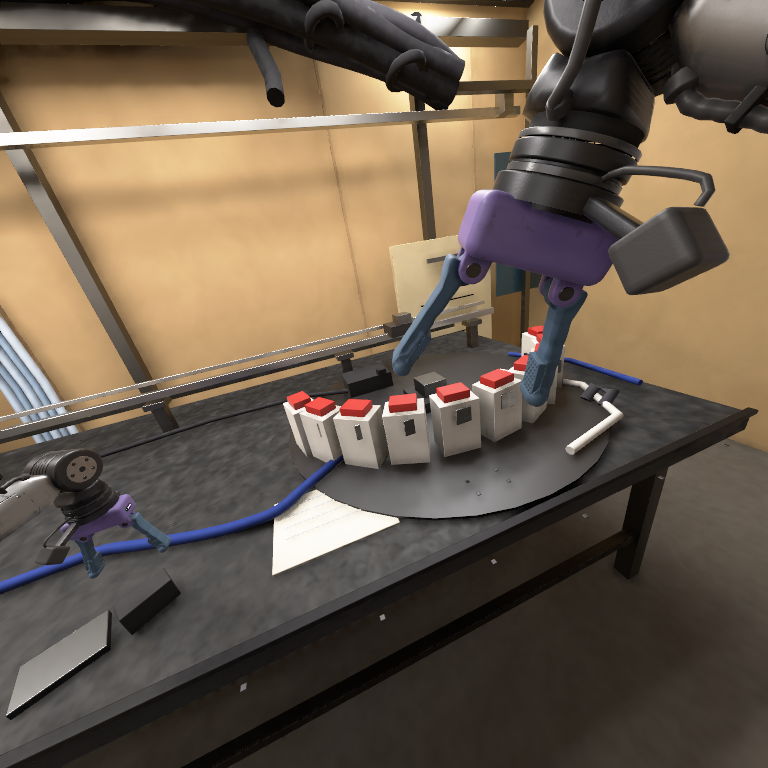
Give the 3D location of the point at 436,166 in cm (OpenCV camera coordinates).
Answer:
(43.1, -178.6, 234.8)

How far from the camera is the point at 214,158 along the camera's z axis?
189.3 centimetres

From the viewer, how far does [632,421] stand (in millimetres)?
892

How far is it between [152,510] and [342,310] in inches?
76.09

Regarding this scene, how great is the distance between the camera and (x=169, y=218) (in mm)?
1918

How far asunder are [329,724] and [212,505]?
0.839 m

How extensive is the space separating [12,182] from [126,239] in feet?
1.784

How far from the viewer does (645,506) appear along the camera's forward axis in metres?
1.027

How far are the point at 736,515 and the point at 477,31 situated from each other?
10.518 ft

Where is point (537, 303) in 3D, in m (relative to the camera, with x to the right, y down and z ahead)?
(1.534, -0.805, 2.858)

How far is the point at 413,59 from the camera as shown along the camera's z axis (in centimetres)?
163.9

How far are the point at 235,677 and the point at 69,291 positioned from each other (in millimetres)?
2525

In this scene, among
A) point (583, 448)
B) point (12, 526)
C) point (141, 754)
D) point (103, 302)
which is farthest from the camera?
point (103, 302)

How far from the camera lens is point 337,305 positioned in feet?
8.056

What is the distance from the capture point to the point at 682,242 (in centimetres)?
10.0

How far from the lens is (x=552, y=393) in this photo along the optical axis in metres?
1.015

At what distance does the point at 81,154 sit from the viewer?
5.568ft

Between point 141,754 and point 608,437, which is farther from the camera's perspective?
point 141,754

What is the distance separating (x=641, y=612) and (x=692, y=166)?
7.474 ft

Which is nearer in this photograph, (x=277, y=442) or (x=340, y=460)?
(x=340, y=460)

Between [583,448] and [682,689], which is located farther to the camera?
[682,689]

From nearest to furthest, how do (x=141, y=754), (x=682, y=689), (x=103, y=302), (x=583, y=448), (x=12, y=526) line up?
(x=12, y=526), (x=583, y=448), (x=682, y=689), (x=141, y=754), (x=103, y=302)

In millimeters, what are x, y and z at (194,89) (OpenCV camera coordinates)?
(-1166, -1812, 1760)
